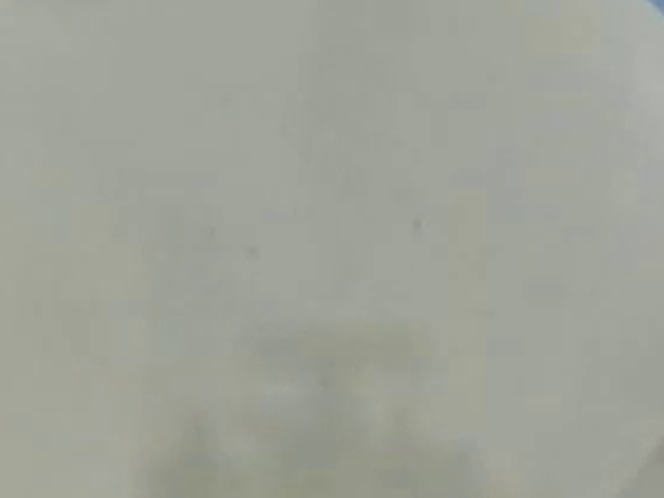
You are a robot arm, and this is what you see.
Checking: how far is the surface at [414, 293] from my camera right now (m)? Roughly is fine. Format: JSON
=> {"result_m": 0.45}
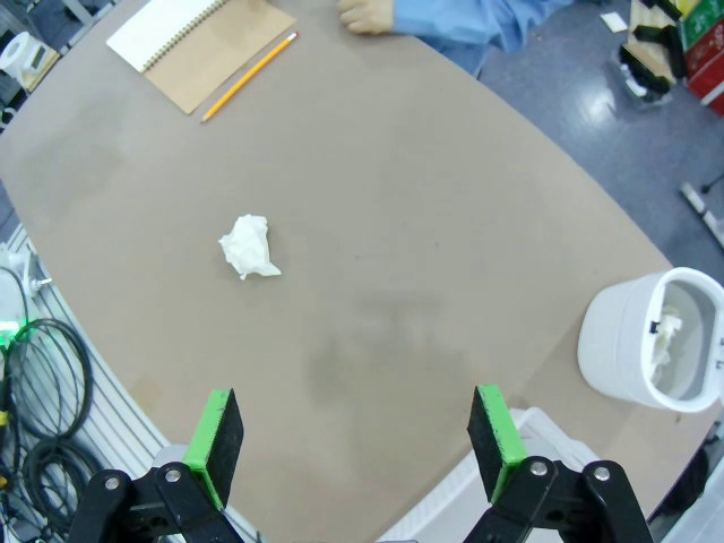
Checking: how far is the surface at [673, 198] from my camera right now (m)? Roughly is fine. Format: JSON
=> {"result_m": 1.33}
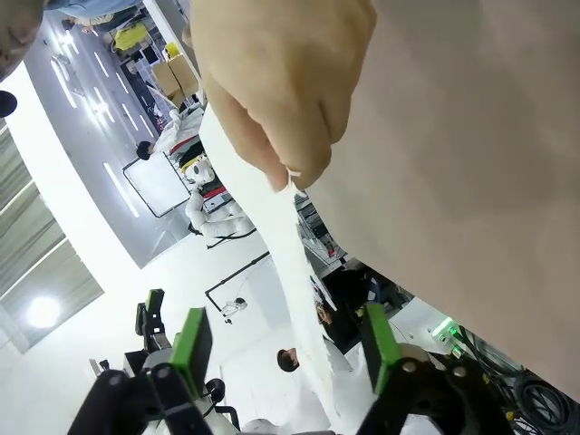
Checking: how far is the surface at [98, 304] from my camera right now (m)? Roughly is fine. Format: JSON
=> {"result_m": 3.73}
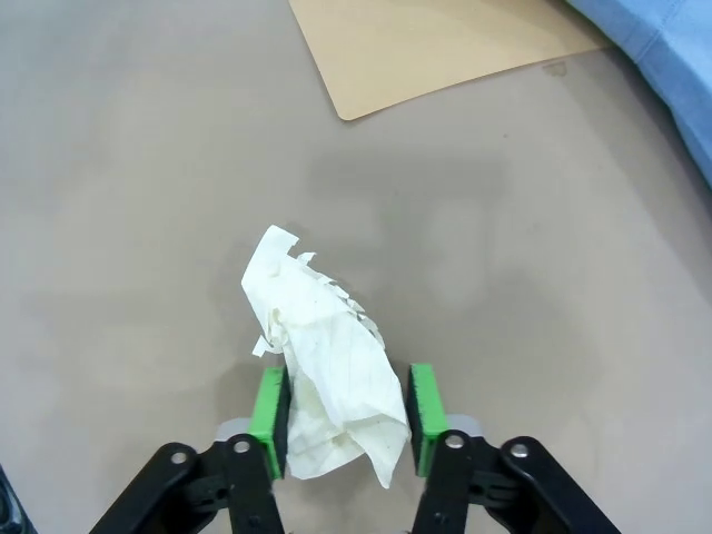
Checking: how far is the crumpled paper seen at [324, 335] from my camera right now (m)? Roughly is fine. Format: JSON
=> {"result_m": 0.13}
